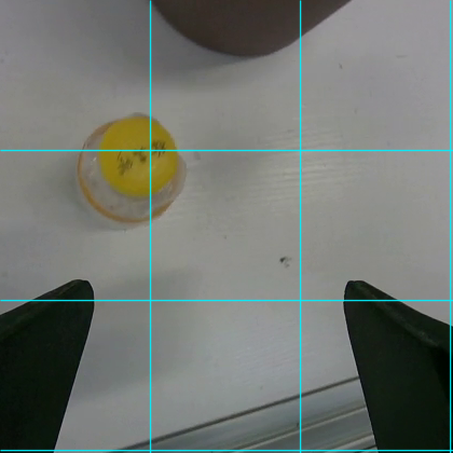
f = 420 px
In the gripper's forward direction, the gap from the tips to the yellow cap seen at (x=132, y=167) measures 4.8 centimeters.
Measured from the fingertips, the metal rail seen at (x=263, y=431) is 24.6 centimeters away.
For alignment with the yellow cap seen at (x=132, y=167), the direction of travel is left.
